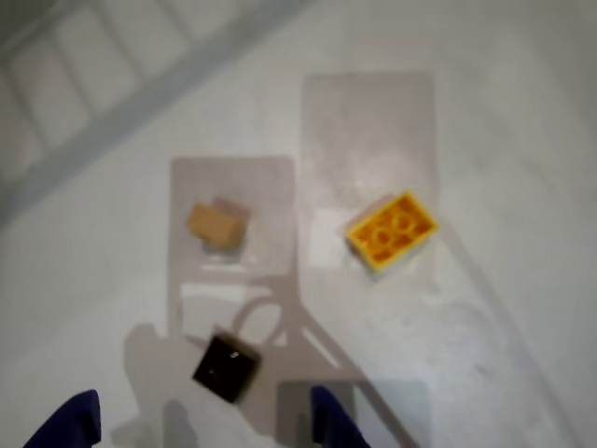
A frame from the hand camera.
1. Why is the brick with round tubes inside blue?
It isn't blue; the brick with round tubes inside is yellow-orange.
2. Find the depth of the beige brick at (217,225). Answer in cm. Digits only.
10.5
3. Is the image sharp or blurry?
Blurry
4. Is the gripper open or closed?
Open
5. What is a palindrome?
A palindrome is a word or phrase that reads the same forwards and backwards.
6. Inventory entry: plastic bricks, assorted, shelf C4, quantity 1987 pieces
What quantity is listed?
1987 pieces
